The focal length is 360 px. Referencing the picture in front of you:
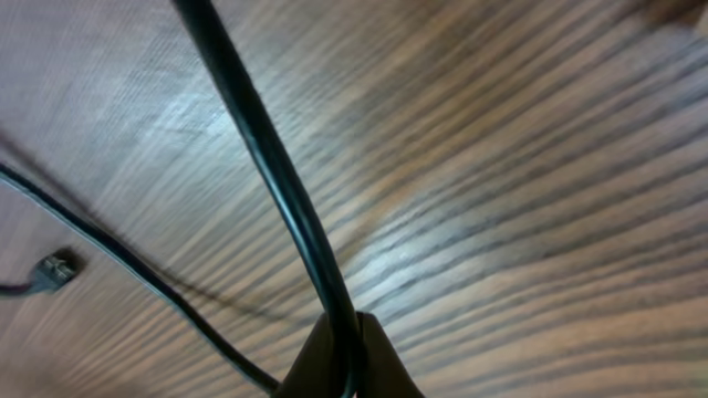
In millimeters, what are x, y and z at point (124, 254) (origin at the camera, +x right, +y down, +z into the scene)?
(-97, 24, 153)

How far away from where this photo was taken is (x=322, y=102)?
97 millimetres

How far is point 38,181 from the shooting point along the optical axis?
14.5 centimetres

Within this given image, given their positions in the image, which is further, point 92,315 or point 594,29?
point 92,315

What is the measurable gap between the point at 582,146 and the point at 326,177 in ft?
0.223

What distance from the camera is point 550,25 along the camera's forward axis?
0.075 metres

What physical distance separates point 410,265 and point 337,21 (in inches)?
3.03

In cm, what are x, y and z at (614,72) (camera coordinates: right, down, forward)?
(5.7, -2.7, 7.7)

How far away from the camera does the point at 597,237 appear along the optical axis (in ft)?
0.322

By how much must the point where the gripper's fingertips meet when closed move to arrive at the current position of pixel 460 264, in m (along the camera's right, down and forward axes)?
(0.036, -0.013, 0.020)

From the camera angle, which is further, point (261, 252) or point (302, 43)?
point (261, 252)

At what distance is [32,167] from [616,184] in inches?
7.87

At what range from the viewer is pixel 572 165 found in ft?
0.294

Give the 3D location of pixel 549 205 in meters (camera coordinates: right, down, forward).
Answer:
(0.054, 0.002, 0.097)

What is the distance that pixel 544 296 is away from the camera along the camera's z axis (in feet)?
0.372

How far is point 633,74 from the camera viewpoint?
0.251 feet

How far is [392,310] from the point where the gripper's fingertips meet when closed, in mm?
43

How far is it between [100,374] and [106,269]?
0.119 m

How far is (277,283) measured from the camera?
142 millimetres

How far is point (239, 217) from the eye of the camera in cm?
12.7

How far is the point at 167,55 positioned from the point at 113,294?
13.4 cm

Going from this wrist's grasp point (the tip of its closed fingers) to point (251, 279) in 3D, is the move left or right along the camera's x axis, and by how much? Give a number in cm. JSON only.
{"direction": "left", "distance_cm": 3.9}

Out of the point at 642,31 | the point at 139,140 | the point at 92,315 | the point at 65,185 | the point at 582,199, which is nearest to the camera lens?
the point at 642,31

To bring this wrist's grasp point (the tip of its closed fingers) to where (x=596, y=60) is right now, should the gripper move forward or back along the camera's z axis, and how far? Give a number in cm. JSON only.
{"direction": "back", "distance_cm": 1.8}

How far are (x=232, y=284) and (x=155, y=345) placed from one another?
86 mm

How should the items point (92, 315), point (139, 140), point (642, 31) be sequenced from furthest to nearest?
point (92, 315)
point (139, 140)
point (642, 31)

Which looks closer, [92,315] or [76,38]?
[76,38]
